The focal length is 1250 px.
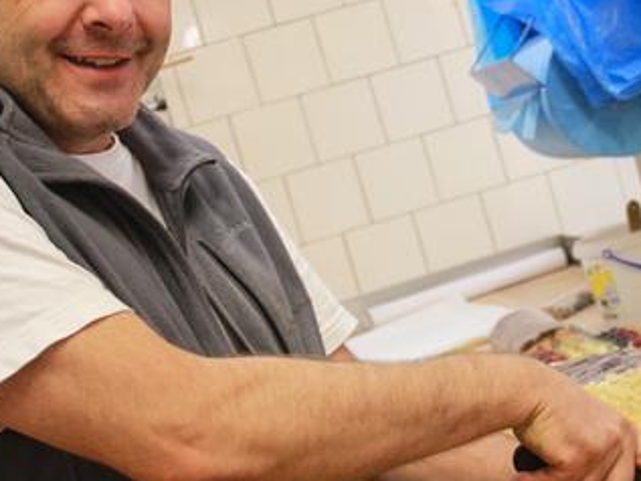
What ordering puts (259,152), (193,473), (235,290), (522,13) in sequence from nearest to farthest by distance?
(193,473) → (235,290) → (522,13) → (259,152)

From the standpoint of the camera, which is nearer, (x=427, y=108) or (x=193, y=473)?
(x=193, y=473)

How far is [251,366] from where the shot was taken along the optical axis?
103cm

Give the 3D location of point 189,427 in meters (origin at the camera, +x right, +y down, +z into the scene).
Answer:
(-0.10, 0.15, 0.99)

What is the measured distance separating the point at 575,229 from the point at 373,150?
0.64 meters

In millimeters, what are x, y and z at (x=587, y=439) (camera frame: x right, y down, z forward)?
(235, 175, 1093)

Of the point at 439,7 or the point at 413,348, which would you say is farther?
the point at 439,7

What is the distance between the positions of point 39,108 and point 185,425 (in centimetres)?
44

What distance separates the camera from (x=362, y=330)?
355 centimetres

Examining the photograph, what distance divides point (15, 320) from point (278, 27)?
2.73m

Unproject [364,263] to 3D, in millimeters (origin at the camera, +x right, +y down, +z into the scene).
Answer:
(131, 68, 3683)

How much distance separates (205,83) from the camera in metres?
3.62

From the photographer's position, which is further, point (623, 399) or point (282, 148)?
point (282, 148)

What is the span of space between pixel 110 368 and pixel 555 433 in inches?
15.2

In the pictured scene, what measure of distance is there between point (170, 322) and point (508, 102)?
1.33 m

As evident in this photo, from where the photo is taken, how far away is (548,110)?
2256 mm

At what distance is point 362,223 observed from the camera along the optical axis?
3678 mm

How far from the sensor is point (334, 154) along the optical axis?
3662mm

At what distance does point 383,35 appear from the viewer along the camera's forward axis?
12.0ft

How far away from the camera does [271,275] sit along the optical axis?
1438 mm

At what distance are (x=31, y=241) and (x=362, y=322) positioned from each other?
8.51 feet

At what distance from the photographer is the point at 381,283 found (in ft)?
12.1

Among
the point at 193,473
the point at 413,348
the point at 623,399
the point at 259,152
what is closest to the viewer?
the point at 193,473
